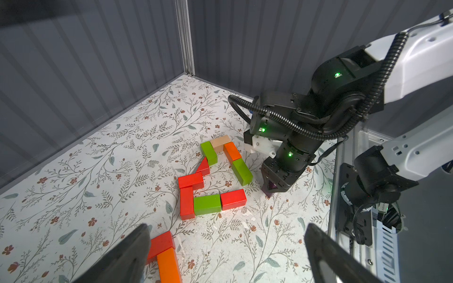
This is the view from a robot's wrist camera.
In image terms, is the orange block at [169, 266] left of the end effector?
yes
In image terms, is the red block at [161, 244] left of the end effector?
yes
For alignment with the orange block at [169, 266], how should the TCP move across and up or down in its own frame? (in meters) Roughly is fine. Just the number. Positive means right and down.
[-0.10, 0.23]
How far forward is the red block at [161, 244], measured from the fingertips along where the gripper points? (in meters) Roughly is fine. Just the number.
0.12
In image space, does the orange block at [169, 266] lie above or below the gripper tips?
below
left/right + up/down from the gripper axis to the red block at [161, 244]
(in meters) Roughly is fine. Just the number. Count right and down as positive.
[-0.12, 0.21]
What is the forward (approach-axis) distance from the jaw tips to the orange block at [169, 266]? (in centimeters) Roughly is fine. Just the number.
10
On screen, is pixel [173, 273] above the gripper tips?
no
